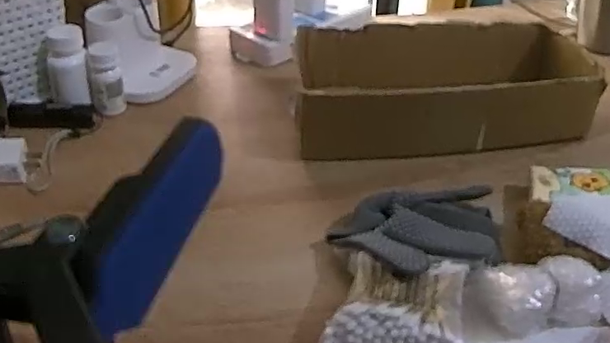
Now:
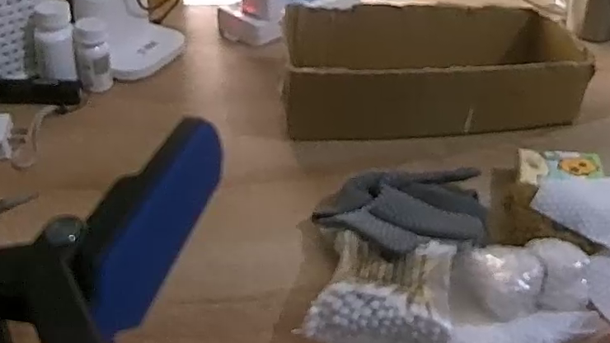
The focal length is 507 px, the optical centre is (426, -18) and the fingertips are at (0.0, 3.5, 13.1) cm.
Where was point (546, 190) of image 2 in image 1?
[558, 207]
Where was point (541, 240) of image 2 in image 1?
[552, 257]
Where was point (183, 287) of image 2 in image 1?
[197, 306]
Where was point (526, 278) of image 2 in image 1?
[537, 295]
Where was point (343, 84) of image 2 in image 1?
[355, 104]
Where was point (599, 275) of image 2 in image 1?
out of view
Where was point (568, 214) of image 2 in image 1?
[579, 230]
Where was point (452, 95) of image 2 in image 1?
[463, 112]
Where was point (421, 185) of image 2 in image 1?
[433, 204]
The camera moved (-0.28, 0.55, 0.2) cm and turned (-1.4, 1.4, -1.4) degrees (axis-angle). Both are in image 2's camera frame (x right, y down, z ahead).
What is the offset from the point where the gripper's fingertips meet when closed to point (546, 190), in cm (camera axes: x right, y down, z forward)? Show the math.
Match in image 1: (558, 207)
Lens distortion: too large to triangulate
Estimated depth: about 29.3 cm
Right of the camera: about 7.5 cm
Down from the camera: about 13.1 cm
Offset = (right, down, depth) - fingertips = (7.5, 13.1, 29.3) - (0.0, 3.5, 13.1) = (7.5, 9.6, 16.2) cm
Between the fingers? no
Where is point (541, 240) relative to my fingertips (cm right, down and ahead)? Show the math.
Match in image 1: (552, 257)
Lens distortion: too large to triangulate
Estimated depth: about 25.4 cm
Right of the camera: about 6.5 cm
Down from the camera: about 14.5 cm
Offset = (right, down, depth) - fingertips = (6.5, 14.5, 25.4) - (0.0, 3.5, 13.1) = (6.5, 11.0, 12.3) cm
Between the fingers? no
